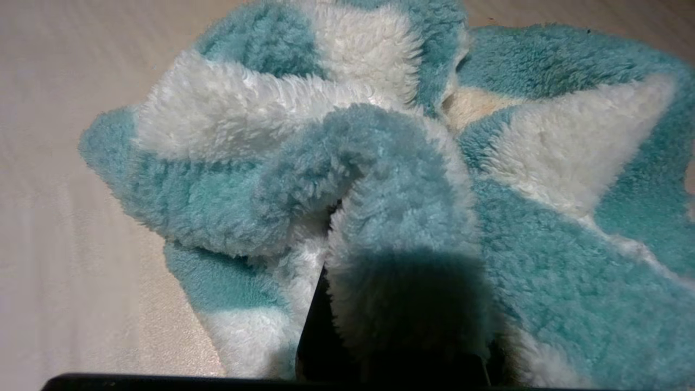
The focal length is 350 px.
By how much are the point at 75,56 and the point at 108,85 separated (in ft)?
0.089

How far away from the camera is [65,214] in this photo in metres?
0.148

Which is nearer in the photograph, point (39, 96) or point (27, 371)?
point (27, 371)

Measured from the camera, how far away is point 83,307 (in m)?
0.134

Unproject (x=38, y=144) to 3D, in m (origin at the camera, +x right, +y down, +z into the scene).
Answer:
(-0.142, -0.026, 0.159)

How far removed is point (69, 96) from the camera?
6.76 inches

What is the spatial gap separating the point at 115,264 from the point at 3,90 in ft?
0.358

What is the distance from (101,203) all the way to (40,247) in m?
0.027

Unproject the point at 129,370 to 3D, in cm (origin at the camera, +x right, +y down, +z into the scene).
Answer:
(-8.0, 6.2, 12.8)

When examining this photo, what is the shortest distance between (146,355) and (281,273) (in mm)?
68

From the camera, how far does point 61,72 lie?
0.581ft

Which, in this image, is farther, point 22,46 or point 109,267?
point 22,46

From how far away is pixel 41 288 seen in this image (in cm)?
13.5

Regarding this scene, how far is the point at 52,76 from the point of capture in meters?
0.175

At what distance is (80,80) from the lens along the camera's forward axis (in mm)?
176

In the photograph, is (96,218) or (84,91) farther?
(84,91)

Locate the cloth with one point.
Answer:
[380,178]

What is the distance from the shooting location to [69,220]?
0.147m
